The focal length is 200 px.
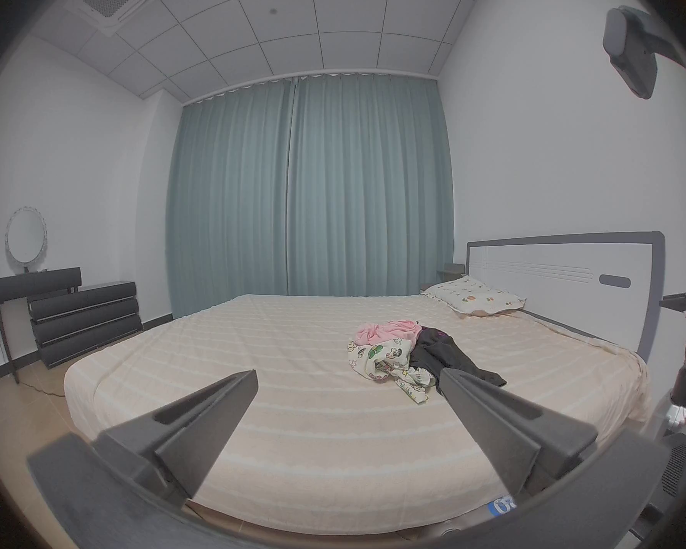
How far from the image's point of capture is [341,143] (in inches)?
72.26

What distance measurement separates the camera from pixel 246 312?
1.150 metres

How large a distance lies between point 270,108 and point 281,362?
2.561 meters

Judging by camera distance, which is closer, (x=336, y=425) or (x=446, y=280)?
(x=336, y=425)

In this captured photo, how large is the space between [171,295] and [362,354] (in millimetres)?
2702

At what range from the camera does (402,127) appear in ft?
5.887

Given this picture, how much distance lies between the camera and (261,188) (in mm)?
1904

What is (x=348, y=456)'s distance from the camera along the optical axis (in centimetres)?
27.5

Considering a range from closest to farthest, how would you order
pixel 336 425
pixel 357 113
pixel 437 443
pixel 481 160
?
pixel 437 443, pixel 336 425, pixel 481 160, pixel 357 113

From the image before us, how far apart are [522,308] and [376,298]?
1.030 meters

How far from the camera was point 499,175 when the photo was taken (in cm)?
110.9

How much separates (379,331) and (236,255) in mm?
1900

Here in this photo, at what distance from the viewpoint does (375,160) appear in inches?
72.62

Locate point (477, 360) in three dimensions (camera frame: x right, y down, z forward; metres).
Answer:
(0.448, 0.286, 0.554)

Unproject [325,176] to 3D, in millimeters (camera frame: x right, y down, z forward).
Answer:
(-181, -981, 1875)

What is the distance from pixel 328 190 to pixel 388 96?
136.0 cm

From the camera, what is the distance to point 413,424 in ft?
1.117

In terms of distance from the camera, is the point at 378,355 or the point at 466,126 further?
the point at 466,126

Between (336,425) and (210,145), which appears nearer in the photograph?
(336,425)

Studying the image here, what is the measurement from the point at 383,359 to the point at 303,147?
211.5cm

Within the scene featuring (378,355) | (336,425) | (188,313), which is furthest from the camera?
(188,313)

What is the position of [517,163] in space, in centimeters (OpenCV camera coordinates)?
(111.0, -71.2, 91.4)

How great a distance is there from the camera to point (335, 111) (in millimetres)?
1797
